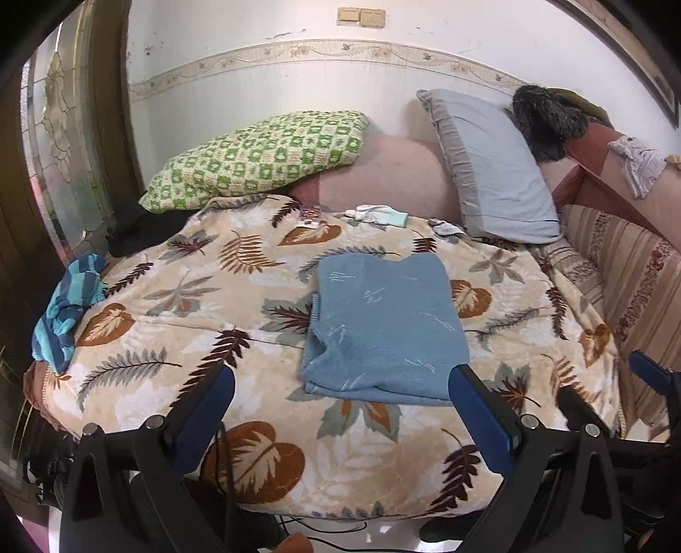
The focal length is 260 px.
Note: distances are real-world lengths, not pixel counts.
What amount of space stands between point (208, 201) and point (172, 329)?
1.421 feet

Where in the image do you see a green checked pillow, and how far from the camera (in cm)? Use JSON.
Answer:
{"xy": [260, 158], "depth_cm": 61.2}

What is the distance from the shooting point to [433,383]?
0.32m

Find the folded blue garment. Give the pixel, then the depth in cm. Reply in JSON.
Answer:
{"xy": [383, 323], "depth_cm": 38.7}

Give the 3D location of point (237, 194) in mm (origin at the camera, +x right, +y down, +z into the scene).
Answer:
(-290, -278, 666)

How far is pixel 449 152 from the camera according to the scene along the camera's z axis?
0.65m

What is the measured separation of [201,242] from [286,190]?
12.04 inches

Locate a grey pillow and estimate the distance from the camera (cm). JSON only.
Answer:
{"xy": [490, 170], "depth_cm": 58.7}

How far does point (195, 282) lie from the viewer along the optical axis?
1.602ft

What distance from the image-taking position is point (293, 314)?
450 millimetres

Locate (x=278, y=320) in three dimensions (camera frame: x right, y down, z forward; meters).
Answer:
(-0.105, 0.049, 0.436)

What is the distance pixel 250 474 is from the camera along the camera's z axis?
0.828ft

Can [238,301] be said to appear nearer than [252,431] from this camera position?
No

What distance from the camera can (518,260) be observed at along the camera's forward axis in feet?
1.95

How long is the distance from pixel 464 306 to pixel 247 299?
1.402 feet

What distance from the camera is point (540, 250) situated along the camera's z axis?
61.9cm

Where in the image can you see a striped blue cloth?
[68, 306]

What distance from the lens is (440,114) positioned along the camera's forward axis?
0.65 metres

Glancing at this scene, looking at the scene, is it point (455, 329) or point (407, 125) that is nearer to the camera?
point (455, 329)

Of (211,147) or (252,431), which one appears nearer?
(252,431)

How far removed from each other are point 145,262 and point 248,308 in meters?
0.35

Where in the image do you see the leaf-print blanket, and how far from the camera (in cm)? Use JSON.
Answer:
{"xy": [179, 298], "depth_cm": 45.1}
